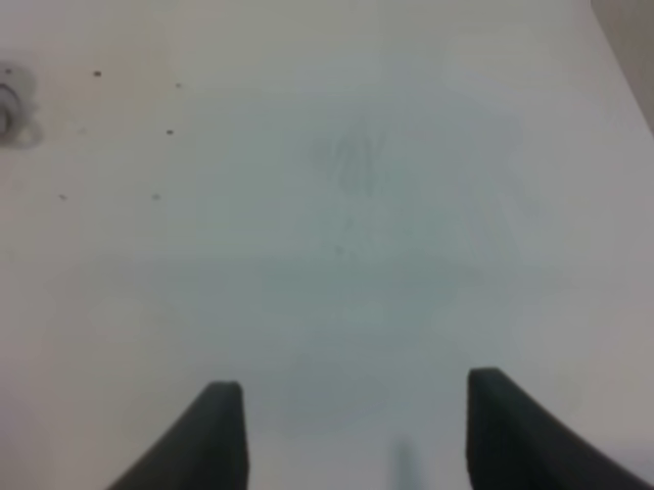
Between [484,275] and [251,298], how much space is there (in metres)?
0.163

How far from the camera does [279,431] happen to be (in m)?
0.380

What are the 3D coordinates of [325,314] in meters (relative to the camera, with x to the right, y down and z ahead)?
(-0.003, 0.046, 0.419)

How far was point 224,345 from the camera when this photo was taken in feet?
1.341

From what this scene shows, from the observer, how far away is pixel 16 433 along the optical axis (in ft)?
1.227

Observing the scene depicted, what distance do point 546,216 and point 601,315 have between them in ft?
0.272

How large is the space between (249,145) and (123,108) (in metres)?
0.109

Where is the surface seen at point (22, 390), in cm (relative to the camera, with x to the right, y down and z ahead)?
(-19.0, 8.9, 39.0)

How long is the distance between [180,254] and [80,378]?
104mm

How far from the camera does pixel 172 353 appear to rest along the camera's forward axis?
406 mm

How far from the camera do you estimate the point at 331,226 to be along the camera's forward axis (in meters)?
0.454

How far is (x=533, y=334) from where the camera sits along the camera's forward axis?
1.364 ft

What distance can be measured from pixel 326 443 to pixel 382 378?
0.177ft

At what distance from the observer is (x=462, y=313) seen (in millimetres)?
422

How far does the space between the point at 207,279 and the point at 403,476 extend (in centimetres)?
18.2

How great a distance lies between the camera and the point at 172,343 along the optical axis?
0.409m

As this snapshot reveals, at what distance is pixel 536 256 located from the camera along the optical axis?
447 mm

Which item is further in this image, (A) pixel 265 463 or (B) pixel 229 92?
(B) pixel 229 92

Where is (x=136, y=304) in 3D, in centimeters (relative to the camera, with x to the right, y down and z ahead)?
(-13.1, 3.9, 42.3)
